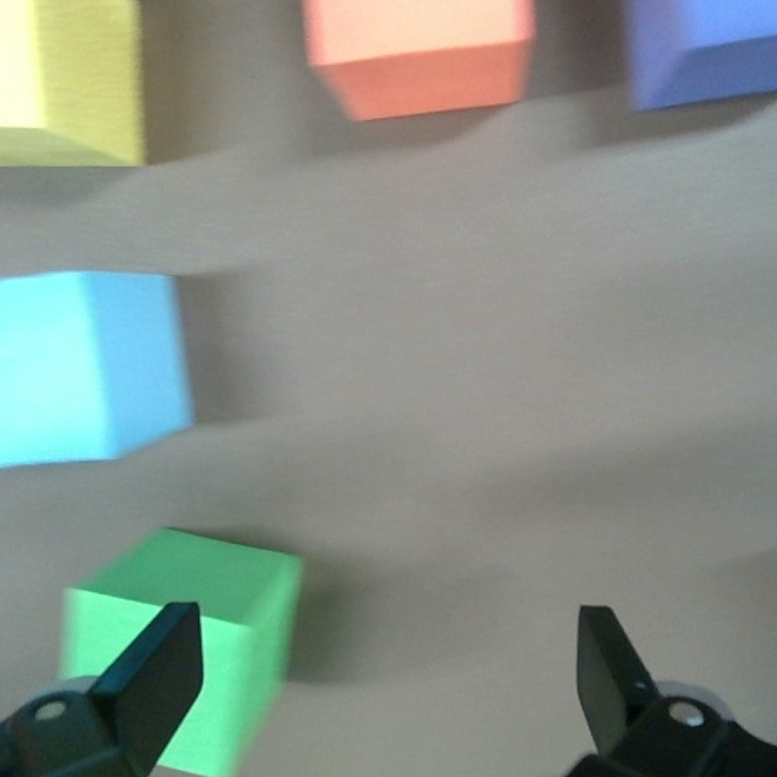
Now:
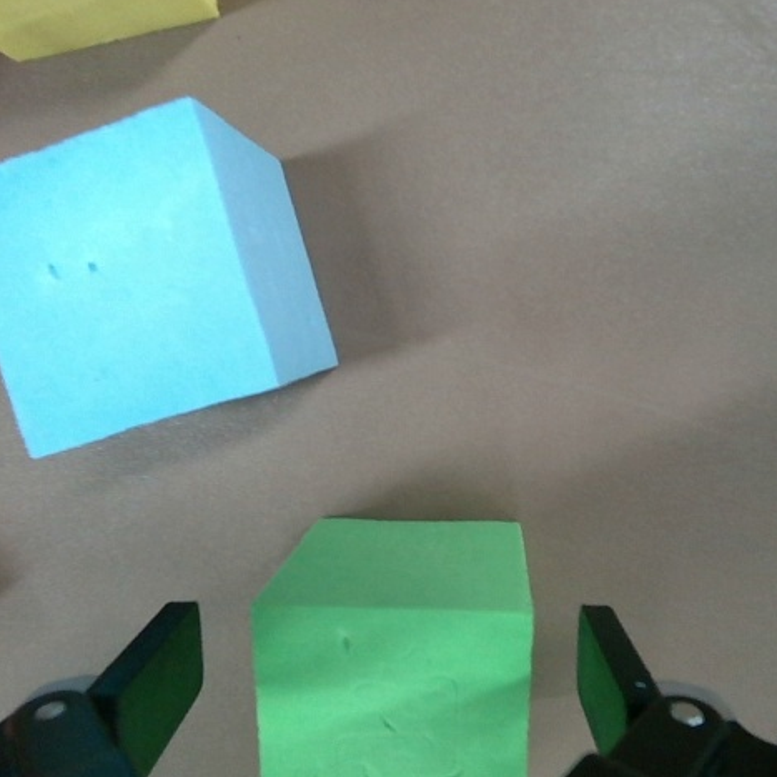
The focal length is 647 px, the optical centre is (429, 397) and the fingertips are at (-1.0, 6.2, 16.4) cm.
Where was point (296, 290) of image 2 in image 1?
[155, 380]
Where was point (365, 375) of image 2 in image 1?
[205, 435]
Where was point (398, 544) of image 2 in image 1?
[197, 559]
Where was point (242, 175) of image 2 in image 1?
[117, 312]
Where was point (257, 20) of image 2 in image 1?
[169, 172]
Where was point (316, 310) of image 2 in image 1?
[173, 390]
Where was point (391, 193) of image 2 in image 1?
[246, 312]
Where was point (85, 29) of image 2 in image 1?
[42, 161]
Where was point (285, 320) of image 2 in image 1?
[139, 402]
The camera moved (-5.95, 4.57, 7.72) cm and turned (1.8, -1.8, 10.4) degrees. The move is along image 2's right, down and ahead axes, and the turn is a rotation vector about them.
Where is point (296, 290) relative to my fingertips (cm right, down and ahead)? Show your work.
Same point in image 1: (155, 380)
Lens distortion: small
Without the rotation = (155, 380) rotated by (-1.8, 1.8, -10.4) degrees = (182, 448)
Parallax in y = 448 − 290 = 158 px
Pixels from centre = 448 − 397 = 51 px
Depth = (focal length × move down − pixels from centre × move ahead) ÷ parallax = (647 × 4.57 − 51 × 7.72) ÷ 158 = (2956.79 − 393.72) ÷ 158 = 2563.07 ÷ 158 = 16.2 cm
Right of the camera = (x − centre x) × depth ÷ focal length = (296 − 429) × 16.2 ÷ 647 = -3.3 cm
Down from the camera = (y − centre y) × depth ÷ focal length = (290 − 397) × 16.2 ÷ 647 = -2.7 cm
Offset = (right, down, depth) − fingertips = (-3.3, -2.7, 16.2) − (-1.0, 6.2, 16.4) = (-2.3, -8.9, -0.2) cm
Is that point where the fingertips would close? no
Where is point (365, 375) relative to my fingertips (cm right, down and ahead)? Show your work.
Same point in image 1: (205, 435)
Lens distortion: small
Without the rotation = (205, 435) rotated by (-1.8, 1.8, -10.4) degrees = (239, 493)
Parallax in x = 239 − 365 = -126 px
Pixels from centre = 239 − 429 = -190 px
Depth = (focal length × move right − pixels from centre × move ahead) ÷ parallax = (647 × (-5.95) − (-190) × 7.72) ÷ (-126) = (-3849.65 − (-1466.8)) ÷ (-126) = -2382.85 ÷ (-126) = 18.9 cm
Right of the camera = (x − centre x) × depth ÷ focal length = (365 − 429) × 18.9 ÷ 647 = -1.9 cm
Down from the camera = (y − centre y) × depth ÷ focal length = (375 − 397) × 18.9 ÷ 647 = -0.6 cm
Offset = (right, down, depth) − fingertips = (-1.9, -0.6, 18.9) − (-1.0, 6.2, 16.4) = (-0.9, -6.8, 2.5) cm
Is that point where the fingertips would close? no
